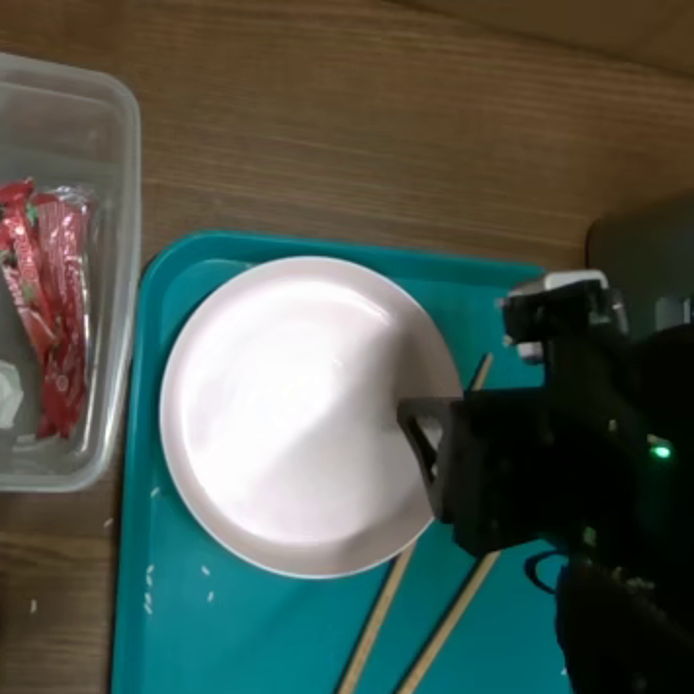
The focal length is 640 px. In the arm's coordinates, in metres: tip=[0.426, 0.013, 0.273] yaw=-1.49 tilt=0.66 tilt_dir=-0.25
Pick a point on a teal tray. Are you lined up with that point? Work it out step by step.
Teal tray: at (253, 646)
Spot straight below the gripper: (136, 490)
Error right in the image ≈ 0.068 m
Error up in the image ≈ -0.088 m
Image right, in the arm's axes = (cos(yaw), sin(yaw)) = (cos(-1.49), sin(-1.49)) = (0.081, -0.997)
Image up, in the arm's axes = (-sin(yaw), cos(yaw)) = (0.997, 0.081)
Move = error right · image right + error up · image up = 0.068 · (0.081, -0.997) + (-0.088) · (0.997, 0.081) = (-0.082, -0.075) m
New position = tip + move = (0.426, 0.013) + (-0.082, -0.075) = (0.344, -0.062) m
Length of the move = √((-0.082)² + (-0.075)²) = 0.111 m
Lined up (within 0.02 m)? 0.111 ≥ 0.02, so no
